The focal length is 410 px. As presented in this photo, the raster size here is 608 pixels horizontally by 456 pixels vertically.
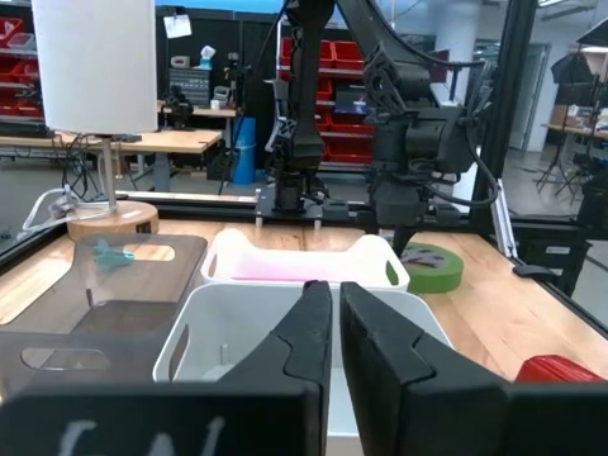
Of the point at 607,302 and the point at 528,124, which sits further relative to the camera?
the point at 528,124

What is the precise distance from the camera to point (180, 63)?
184.27 inches

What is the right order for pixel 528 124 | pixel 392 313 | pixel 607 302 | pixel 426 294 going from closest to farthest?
pixel 392 313 < pixel 426 294 < pixel 607 302 < pixel 528 124

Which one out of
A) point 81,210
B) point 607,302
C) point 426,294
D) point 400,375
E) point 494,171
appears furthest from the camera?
point 607,302

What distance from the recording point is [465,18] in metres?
3.96

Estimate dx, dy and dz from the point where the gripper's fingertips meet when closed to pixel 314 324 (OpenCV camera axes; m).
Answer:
(-0.007, -0.002, -0.031)

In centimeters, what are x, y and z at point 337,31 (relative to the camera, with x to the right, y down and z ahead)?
(36.4, -213.6, 445.8)

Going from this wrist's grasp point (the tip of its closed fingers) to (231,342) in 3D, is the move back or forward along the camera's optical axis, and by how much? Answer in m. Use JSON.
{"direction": "forward", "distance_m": 0.262}

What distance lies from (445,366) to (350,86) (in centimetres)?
467.2

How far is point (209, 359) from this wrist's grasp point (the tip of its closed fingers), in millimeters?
283

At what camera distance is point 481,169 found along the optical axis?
2.255 feet

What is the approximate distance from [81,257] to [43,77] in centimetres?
29.3

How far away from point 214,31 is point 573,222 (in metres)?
4.63

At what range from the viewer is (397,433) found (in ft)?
0.21

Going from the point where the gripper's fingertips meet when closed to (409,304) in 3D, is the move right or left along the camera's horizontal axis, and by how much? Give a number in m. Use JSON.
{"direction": "right", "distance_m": 0.079}

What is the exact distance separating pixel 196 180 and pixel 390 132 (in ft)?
10.23

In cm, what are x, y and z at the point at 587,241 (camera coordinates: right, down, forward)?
(54.5, 2.6, 78.7)

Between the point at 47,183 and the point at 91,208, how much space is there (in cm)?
386.7

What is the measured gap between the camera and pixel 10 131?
79.39 inches

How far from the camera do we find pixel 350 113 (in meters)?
4.47

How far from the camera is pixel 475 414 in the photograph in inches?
1.57

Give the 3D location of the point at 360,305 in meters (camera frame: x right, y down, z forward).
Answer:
(0.012, 0.017, 0.088)

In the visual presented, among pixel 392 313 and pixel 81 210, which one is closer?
pixel 392 313

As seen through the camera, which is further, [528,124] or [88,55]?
[528,124]

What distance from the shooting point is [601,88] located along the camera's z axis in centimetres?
408.0

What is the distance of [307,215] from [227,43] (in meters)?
4.43

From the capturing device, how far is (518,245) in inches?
30.32
